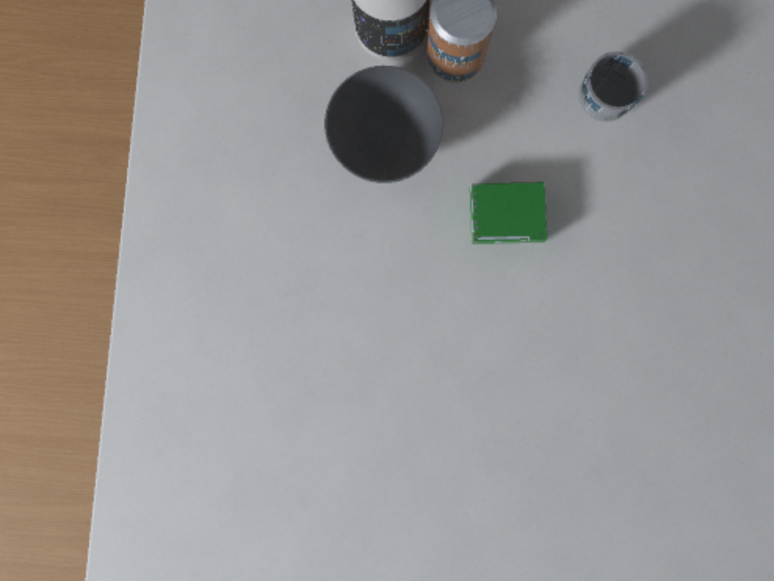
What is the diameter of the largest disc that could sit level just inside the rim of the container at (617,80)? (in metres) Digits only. 0.047
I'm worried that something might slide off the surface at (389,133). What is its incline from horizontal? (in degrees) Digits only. 0
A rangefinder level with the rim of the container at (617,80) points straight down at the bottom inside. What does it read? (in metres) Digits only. 0.050
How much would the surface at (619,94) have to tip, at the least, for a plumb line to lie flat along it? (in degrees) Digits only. 90
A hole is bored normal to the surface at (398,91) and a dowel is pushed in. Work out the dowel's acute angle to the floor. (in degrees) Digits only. 35
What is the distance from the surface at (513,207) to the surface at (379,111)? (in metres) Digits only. 0.150
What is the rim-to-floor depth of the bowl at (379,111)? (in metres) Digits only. 0.052
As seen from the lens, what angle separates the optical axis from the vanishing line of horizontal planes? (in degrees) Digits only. 87
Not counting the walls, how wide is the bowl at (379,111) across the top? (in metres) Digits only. 0.100
